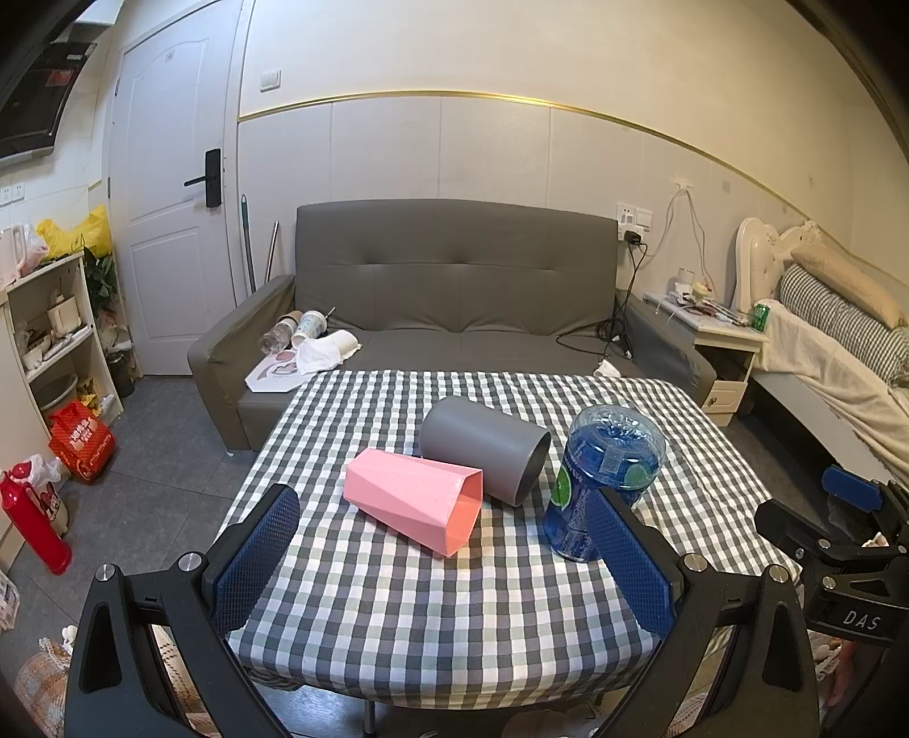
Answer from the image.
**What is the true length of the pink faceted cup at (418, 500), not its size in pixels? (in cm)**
Approx. 10.9 cm.

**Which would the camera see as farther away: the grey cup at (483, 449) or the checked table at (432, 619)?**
The grey cup.

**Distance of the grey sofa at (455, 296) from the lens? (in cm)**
Approx. 116.1 cm.

